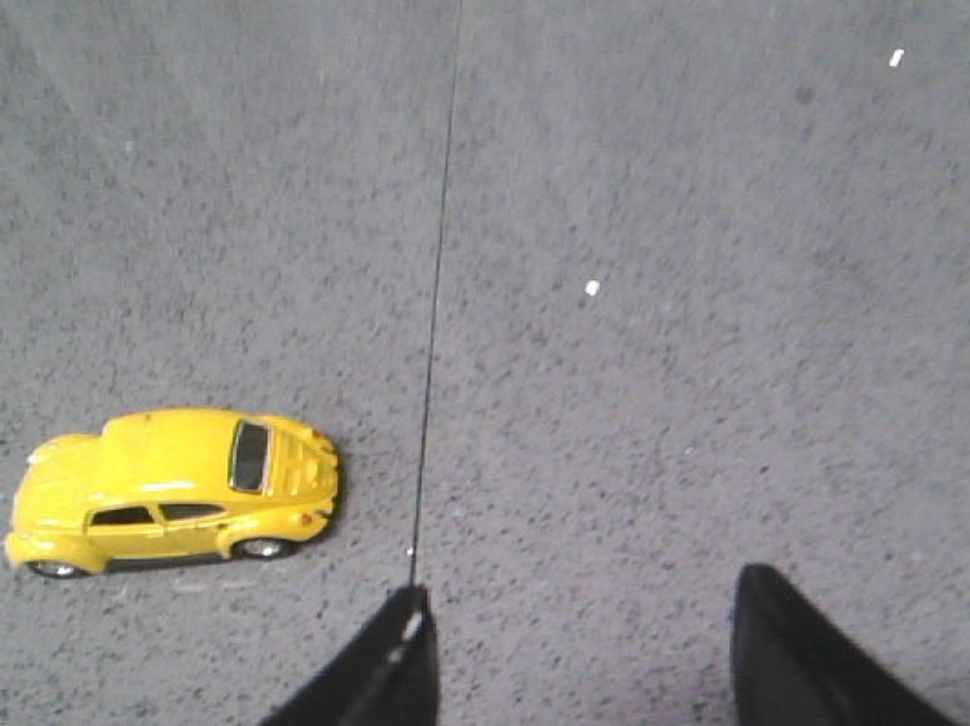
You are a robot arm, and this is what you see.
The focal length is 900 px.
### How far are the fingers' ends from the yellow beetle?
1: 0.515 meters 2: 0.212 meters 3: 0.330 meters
2

